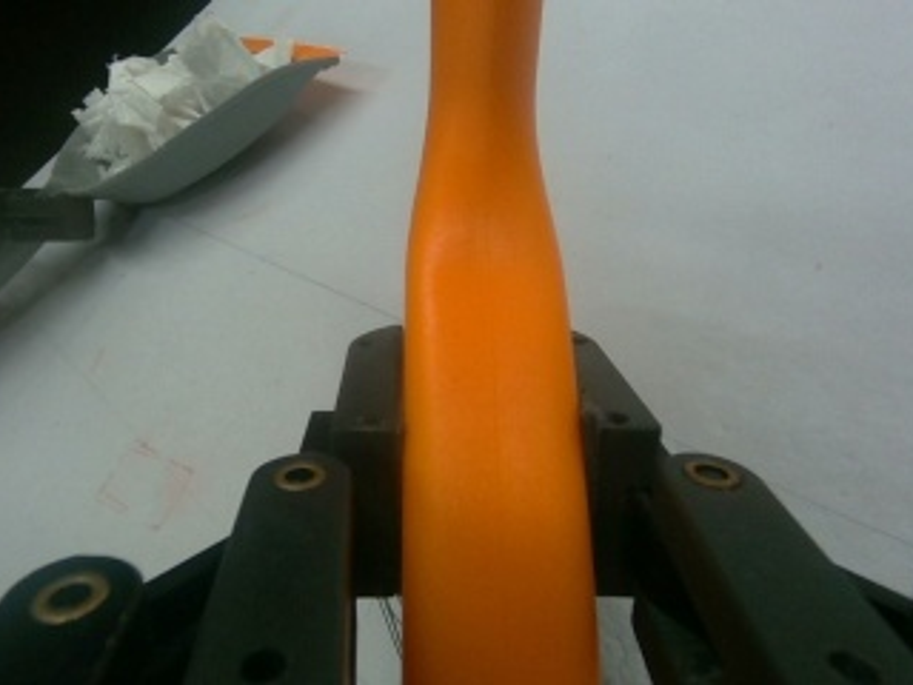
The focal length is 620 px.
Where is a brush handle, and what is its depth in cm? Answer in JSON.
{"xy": [495, 429], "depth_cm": 7.6}
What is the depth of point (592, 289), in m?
0.191
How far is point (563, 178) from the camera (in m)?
0.224
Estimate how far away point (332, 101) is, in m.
0.335
